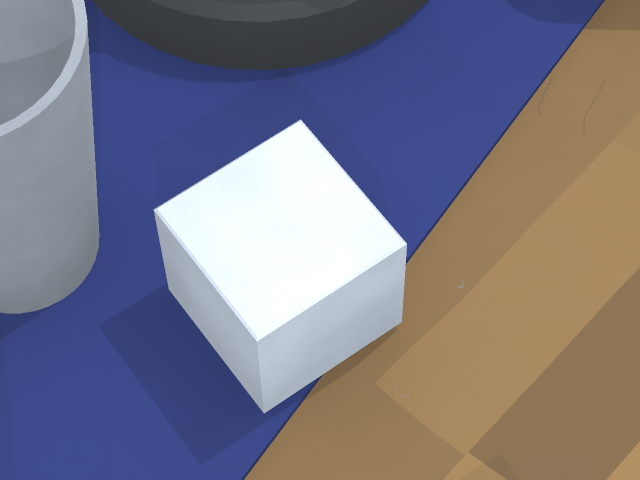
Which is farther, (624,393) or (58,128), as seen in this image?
(624,393)

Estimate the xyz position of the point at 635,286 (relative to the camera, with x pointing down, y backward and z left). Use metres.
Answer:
(0.014, -0.540, -0.098)

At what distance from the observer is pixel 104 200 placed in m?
0.554

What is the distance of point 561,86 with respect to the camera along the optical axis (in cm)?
57.6

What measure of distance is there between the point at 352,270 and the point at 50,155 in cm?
8.9

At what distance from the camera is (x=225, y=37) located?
55.8 cm

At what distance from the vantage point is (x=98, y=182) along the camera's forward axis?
0.557 metres

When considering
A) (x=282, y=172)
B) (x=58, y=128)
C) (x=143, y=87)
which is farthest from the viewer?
(x=143, y=87)

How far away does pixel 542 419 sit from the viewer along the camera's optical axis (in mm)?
519

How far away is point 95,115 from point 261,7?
0.222 feet

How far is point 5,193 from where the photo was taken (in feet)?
1.509

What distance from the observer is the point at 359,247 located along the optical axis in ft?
1.595

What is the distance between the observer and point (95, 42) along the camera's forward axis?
58.4cm

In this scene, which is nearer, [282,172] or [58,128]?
[58,128]

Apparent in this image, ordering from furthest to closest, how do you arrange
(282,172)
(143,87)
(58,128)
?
(143,87) → (282,172) → (58,128)

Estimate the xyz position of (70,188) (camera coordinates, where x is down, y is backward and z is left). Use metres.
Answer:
(-0.014, -0.484, 0.070)

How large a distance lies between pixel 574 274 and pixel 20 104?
179mm

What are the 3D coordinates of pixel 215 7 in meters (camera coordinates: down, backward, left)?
(-0.074, -0.549, 0.033)

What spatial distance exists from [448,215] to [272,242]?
86mm

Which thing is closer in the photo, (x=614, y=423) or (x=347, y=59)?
(x=614, y=423)

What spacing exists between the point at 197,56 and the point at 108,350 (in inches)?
4.17

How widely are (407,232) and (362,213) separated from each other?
5.8 centimetres

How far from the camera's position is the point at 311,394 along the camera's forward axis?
52.4 cm
